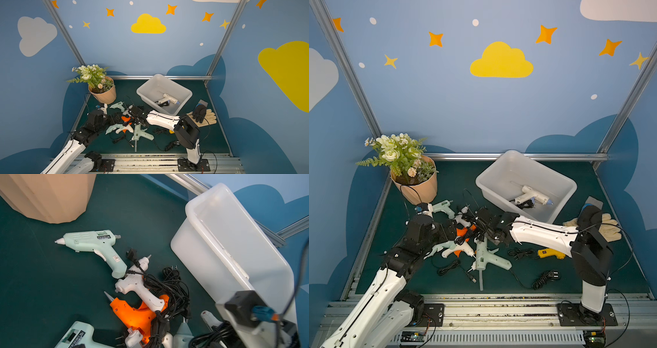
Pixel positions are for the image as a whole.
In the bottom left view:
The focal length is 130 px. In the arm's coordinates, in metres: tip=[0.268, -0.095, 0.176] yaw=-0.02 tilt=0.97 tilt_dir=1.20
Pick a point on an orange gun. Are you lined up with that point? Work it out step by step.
Orange gun: pixel (132, 314)
Going straight down, the gripper lands at: (108, 339)
Error right in the image ≈ 0.035 m
Error up in the image ≈ 0.039 m
Image right, in the arm's axes = (cos(yaw), sin(yaw)) = (cos(-0.02), sin(-0.02)) = (1.000, -0.020)
Image up, in the arm's axes = (-sin(yaw), cos(yaw)) = (0.020, 1.000)
Move = error right · image right + error up · image up = 0.035 · (1.000, -0.020) + 0.039 · (0.020, 1.000) = (0.036, 0.038) m
Target = tip + move = (0.268, -0.095) + (0.036, 0.038) = (0.304, -0.057) m
Length of the move = √(0.036² + 0.038²) = 0.052 m
Lined up (within 0.02 m)? 0.052 ≥ 0.02, so no
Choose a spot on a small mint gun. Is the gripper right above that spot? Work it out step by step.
Small mint gun: pixel (91, 242)
Going straight down, the gripper lands at: (108, 339)
Error right in the image ≈ -0.058 m
Error up in the image ≈ 0.160 m
Image right, in the arm's axes = (cos(yaw), sin(yaw)) = (cos(-0.02), sin(-0.02)) = (1.000, -0.020)
Image up, in the arm's axes = (-sin(yaw), cos(yaw)) = (0.020, 1.000)
Move = error right · image right + error up · image up = -0.058 · (1.000, -0.020) + 0.160 · (0.020, 1.000) = (-0.055, 0.161) m
Target = tip + move = (0.268, -0.095) + (-0.055, 0.161) = (0.213, 0.066) m
Length of the move = √((-0.055)² + 0.161²) = 0.170 m
Lined up (within 0.02 m)? 0.170 ≥ 0.02, so no
